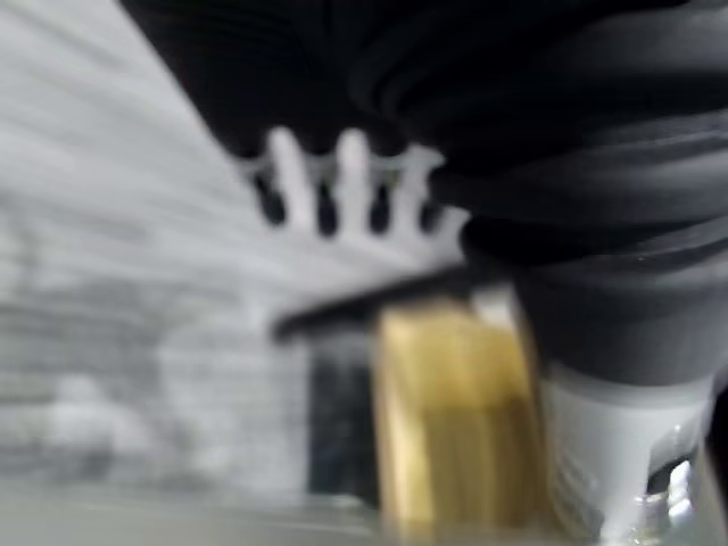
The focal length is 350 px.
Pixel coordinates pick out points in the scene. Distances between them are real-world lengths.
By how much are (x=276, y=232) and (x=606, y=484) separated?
37.8 centimetres

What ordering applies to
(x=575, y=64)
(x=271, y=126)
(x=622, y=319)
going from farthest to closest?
(x=271, y=126) > (x=622, y=319) > (x=575, y=64)

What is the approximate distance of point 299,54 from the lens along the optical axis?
0.074m

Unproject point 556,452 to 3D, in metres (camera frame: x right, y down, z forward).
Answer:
(0.057, 0.049, 0.110)

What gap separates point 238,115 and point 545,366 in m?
0.104

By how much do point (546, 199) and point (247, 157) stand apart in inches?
3.60

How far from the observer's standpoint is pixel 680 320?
0.071 m

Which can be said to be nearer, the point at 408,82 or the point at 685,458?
the point at 408,82

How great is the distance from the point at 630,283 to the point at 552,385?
0.041 metres

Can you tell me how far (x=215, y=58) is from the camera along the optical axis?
7.5 centimetres

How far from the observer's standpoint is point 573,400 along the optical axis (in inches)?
3.75

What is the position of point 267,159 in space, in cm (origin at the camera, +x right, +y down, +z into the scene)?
(-3.5, -4.5, 11.9)

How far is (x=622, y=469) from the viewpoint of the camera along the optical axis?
9.9 centimetres

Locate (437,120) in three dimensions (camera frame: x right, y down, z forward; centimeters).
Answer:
(1.3, -3.4, 7.0)

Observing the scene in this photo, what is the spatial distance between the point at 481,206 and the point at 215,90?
0.067m

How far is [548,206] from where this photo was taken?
6.5cm

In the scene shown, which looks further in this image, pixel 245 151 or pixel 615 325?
pixel 245 151

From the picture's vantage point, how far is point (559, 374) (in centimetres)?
9.4

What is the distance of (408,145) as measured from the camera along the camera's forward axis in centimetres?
11.9

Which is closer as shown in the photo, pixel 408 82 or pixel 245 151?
pixel 408 82

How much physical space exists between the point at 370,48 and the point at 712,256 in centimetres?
7.3

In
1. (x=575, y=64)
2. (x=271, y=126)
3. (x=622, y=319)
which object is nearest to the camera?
(x=575, y=64)

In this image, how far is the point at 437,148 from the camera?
78 mm
